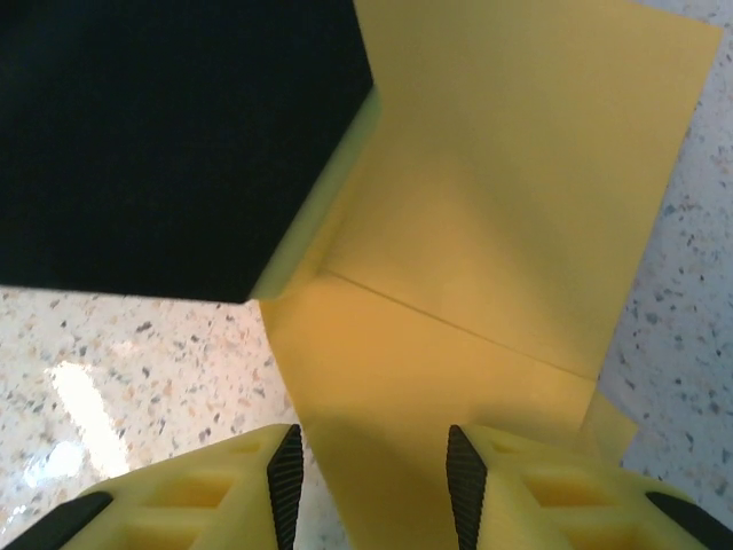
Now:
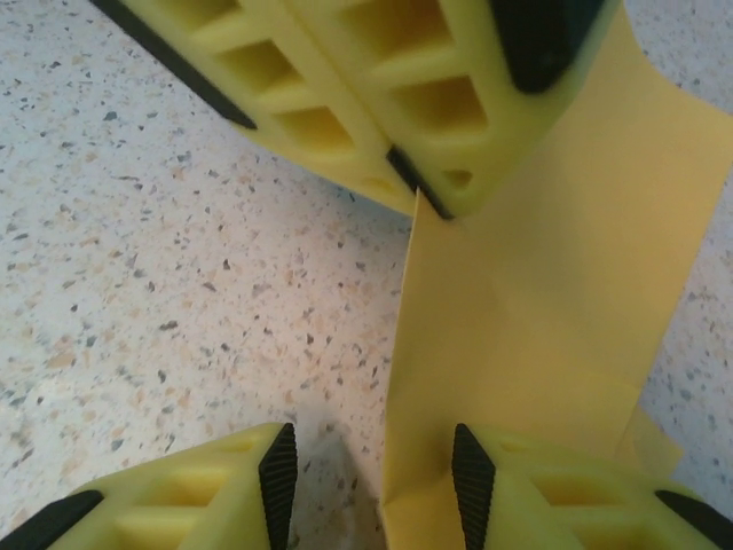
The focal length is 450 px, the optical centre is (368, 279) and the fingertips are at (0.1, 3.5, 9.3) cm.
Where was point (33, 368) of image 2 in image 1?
[43, 380]
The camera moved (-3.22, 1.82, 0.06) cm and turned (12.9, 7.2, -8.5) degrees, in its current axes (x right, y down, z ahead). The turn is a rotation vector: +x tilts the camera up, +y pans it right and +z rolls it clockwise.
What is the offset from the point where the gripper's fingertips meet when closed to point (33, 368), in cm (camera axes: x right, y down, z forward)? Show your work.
Match in image 1: (43, 380)
Lens distortion: small
With the camera's turn undone = (43, 380) rotated by (-12.9, -7.2, 8.5) degrees = (-104, 447)
Shift in x = -104 - 33 = -137 px
Pixels from centre = -104 - 368 = -472 px
Depth = (focal length · move right - pixels from centre · move ahead) / shift = (450 · (-3.22) - (-472) · 0.06) / (-137) = (-1449 - (-28.32)) / (-137) = -1420.68 / (-137) = 10.4 cm
Right of the camera = (x - centre x) · depth / focal length = (33 - 368) · 10.4 / 450 = -7.7 cm
Down from the camera = (y - centre y) · depth / focal length = (368 - 279) · 10.4 / 450 = 2.1 cm
From the fingertips = (right, down, depth) - fingertips = (-7.7, 2.1, 10.4) - (0.1, 3.5, 9.3) = (-7.8, -1.4, 1.1) cm
If I closed now, would that point be between the fingertips? no
